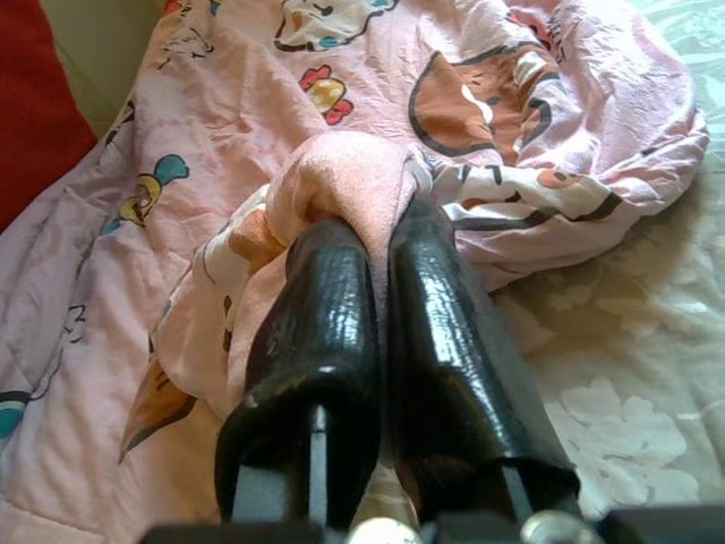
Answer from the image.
Which is farther away in this picture, pixel [93, 498] or pixel [574, 485]? pixel [93, 498]
Which is farther away in this picture, pixel [60, 180] or pixel [668, 68]? pixel [60, 180]
Which is farther away in this picture, pixel [184, 405] or the pink quilt at [374, 187]? pixel [184, 405]
Which is farther away in this picture, pixel [168, 485] or pixel [537, 65]? pixel [537, 65]
